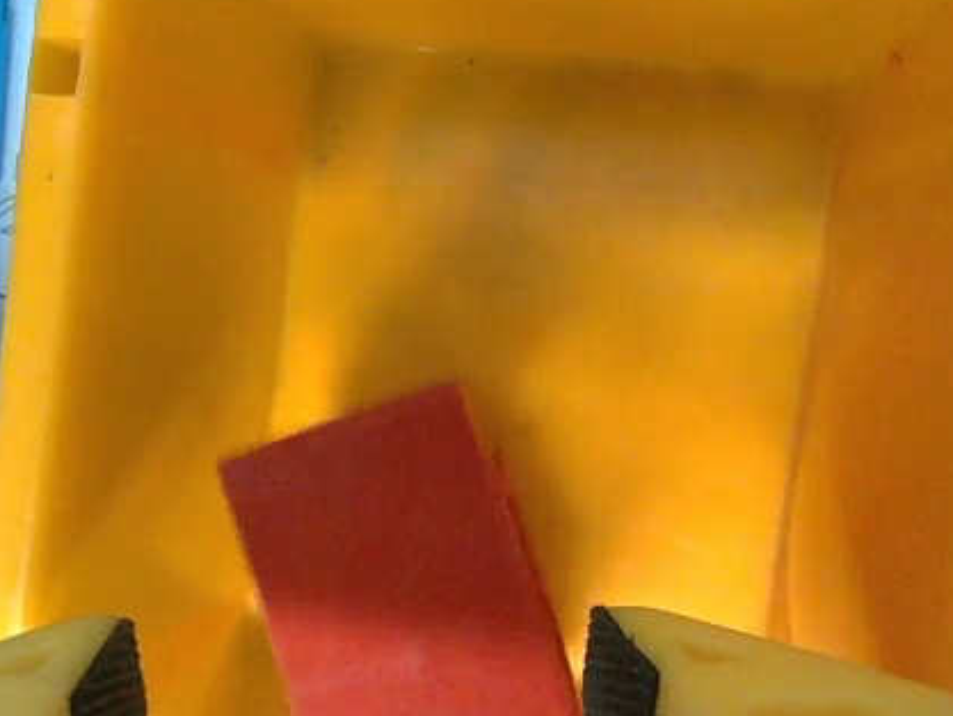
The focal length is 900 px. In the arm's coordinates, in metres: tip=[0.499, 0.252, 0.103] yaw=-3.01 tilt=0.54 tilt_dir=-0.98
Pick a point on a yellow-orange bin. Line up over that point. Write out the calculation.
Yellow-orange bin: at (643, 113)
Spot straight below the gripper: (400, 602)
Gap right in the image ≈ 0.035 m
Gap up in the image ≈ 0.074 m
Image right, in the arm's axes = (cos(yaw), sin(yaw)) = (cos(-3.01), sin(-3.01)) = (-0.991, -0.131)
Image up, in the arm's axes = (-sin(yaw), cos(yaw)) = (0.131, -0.991)
Move = gap right × image right + gap up × image up = 0.035 × (-0.991, -0.131) + 0.074 × (0.131, -0.991) = (-0.025, -0.078) m
Goal = tip + move = (0.499, 0.252) + (-0.025, -0.078) = (0.474, 0.174) m
Distance to move = √((-0.025)² + (-0.078)²) = 0.082 m
Already lined up (within 0.02 m)? 0.082 ≥ 0.02, so no
